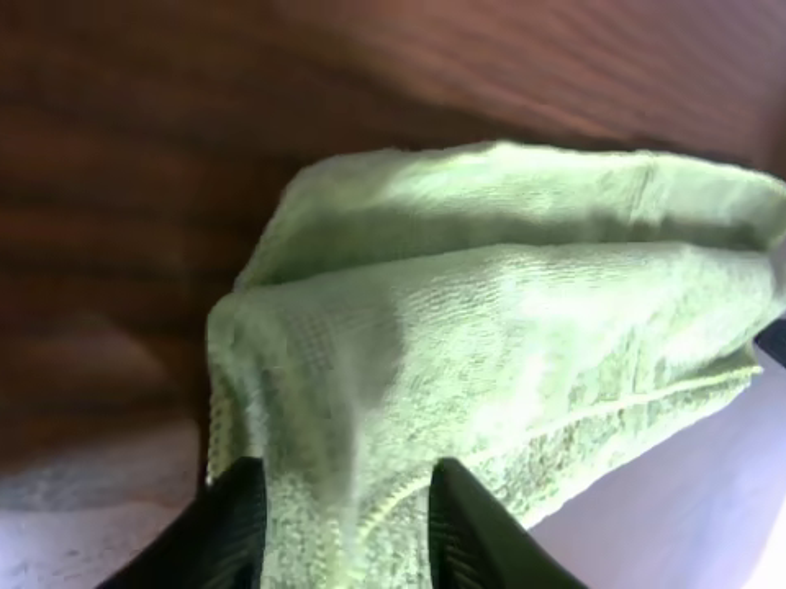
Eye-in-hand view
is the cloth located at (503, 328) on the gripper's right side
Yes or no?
yes
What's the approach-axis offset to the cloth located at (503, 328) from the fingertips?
approx. 1.8 in
